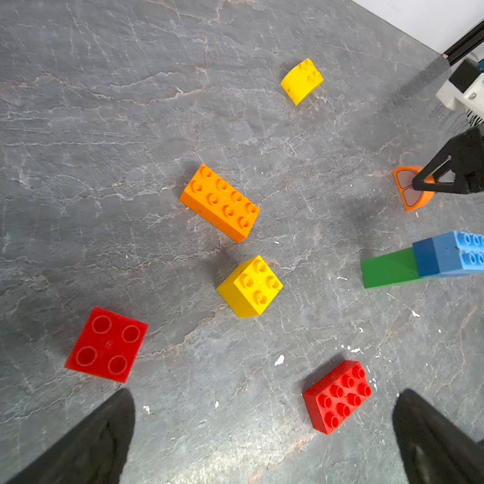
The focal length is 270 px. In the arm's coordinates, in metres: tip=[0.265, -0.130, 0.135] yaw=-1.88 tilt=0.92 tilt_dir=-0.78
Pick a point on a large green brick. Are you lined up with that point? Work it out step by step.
Large green brick: pixel (388, 269)
Where the gripper would land if lowered straight down: (177, 368)
Error right in the picture ~ 0.209 m
Error up in the picture ~ 0.087 m
Picture right, in the arm's axes = (cos(yaw), sin(yaw)) = (cos(-1.88), sin(-1.88)) = (-0.304, -0.953)
Picture up, in the arm's axes = (-sin(yaw), cos(yaw)) = (0.953, -0.304)
Move = error right * picture right + error up * picture up = 0.209 * (-0.304, -0.953) + 0.087 * (0.953, -0.304) = (0.019, -0.226) m
Goal = tip + move = (0.265, -0.130) + (0.019, -0.226) = (0.284, -0.356) m
Distance to move = sqrt(0.019**2 + (-0.226)**2) = 0.227 m
Lined up (within 0.02 m)? 0.227 >= 0.02, so no
